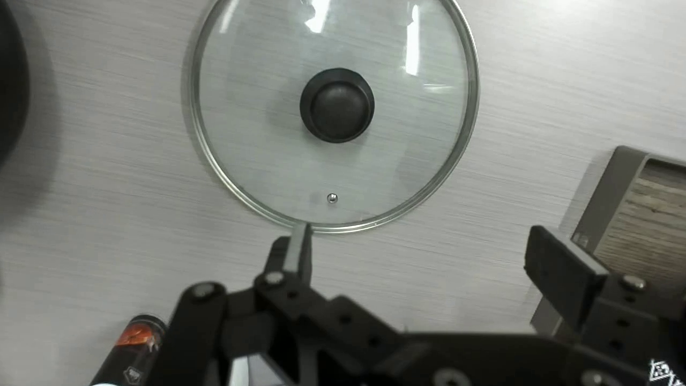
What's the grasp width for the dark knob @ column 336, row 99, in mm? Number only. 58
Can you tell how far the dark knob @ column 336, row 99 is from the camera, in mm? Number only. 294
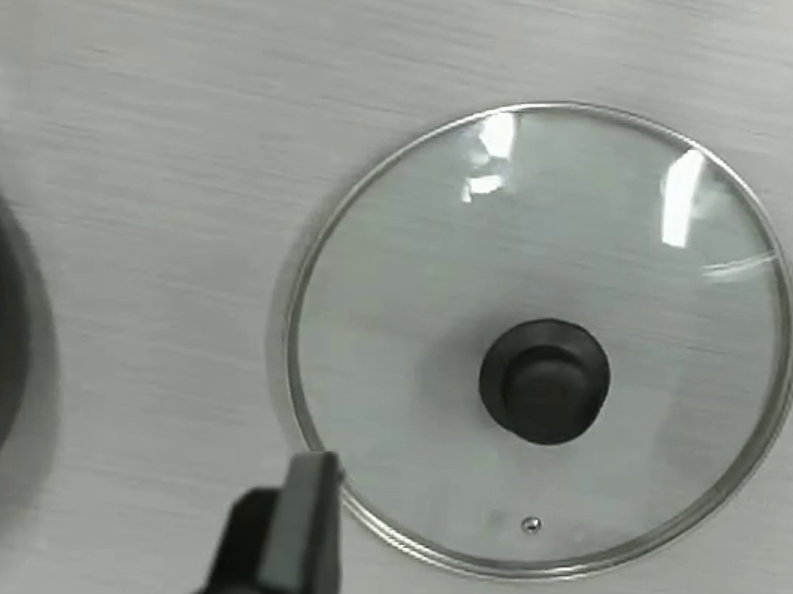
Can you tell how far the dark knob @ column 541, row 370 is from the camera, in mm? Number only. 483
